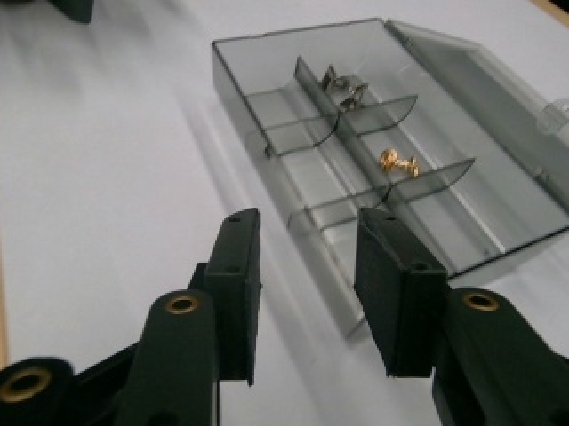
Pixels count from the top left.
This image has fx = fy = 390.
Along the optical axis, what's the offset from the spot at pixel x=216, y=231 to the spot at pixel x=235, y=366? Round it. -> -5 inches
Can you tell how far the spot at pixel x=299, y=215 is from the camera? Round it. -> 7 inches
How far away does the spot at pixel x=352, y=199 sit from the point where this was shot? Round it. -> 8 inches
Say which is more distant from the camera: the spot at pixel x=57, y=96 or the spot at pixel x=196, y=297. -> The spot at pixel x=57, y=96
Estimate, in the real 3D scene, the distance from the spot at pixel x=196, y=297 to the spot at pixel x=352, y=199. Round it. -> 6 inches
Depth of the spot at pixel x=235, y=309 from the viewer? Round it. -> 3 inches
